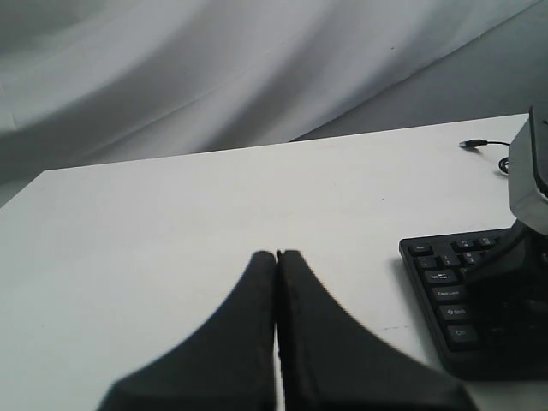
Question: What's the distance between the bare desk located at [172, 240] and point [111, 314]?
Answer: Around 0.113 meters.

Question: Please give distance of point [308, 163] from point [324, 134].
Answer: approx 0.459 meters

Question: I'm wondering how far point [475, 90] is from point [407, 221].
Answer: Best guess: 0.671 meters.

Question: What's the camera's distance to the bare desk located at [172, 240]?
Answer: Depth: 0.484 meters.

